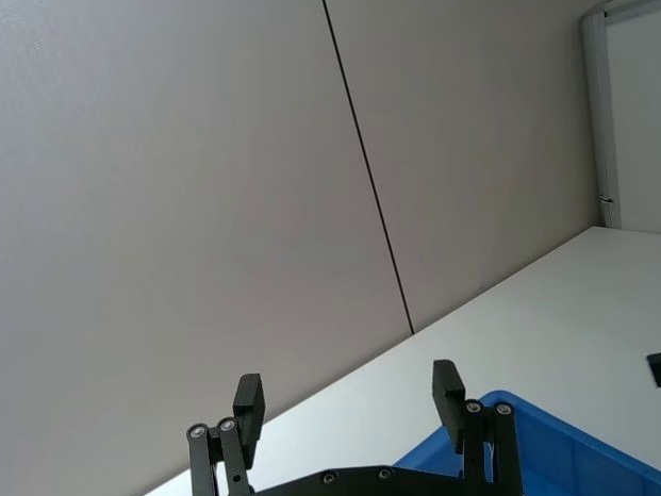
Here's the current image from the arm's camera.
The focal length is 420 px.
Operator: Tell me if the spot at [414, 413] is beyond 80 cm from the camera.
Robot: No.
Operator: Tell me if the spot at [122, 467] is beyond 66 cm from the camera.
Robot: No.
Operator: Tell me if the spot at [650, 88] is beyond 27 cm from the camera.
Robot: Yes.
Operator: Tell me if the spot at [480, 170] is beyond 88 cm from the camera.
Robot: No.
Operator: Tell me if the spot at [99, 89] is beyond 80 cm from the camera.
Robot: No.
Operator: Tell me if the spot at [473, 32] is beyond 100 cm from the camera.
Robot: No.
